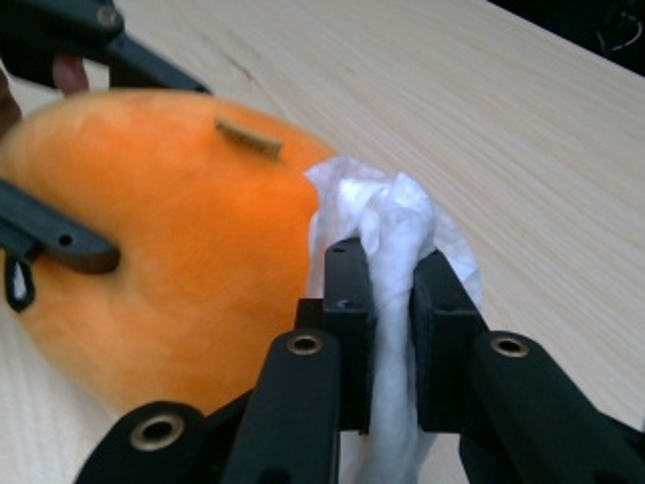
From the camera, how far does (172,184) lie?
12.0 cm

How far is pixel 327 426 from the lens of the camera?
0.170 ft

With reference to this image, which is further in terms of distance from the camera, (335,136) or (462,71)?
(462,71)

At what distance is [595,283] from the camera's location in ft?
0.785

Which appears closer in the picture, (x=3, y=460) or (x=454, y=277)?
(x=454, y=277)

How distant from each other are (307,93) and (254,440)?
1.076 feet

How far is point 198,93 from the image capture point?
135mm

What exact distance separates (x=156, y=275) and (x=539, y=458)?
10.4 cm

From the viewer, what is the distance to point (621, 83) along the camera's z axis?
0.400 m

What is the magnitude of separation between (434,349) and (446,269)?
2.1 centimetres

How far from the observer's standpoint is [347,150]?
302 mm

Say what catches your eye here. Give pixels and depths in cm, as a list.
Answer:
- plush toy [172,232]: 12.1 cm
- crumpled white wipe [392,243]: 9.3 cm

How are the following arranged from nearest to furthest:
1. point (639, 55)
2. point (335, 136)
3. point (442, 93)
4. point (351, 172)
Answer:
1. point (351, 172)
2. point (335, 136)
3. point (442, 93)
4. point (639, 55)

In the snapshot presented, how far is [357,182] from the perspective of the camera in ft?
0.368

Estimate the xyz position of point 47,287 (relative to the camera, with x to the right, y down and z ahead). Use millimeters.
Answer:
(-80, 13, 129)

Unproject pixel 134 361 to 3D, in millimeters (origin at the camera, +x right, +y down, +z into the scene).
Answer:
(-54, 34, 126)

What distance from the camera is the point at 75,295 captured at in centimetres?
12.8

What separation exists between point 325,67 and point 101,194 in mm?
297
